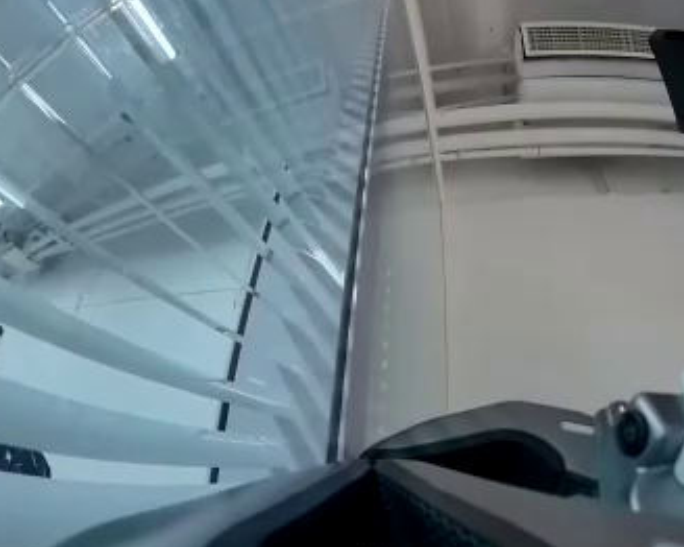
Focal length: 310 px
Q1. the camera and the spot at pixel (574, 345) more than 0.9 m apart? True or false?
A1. True.

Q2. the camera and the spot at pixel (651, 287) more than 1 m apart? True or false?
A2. True.

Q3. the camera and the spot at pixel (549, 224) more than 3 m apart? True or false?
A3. False.

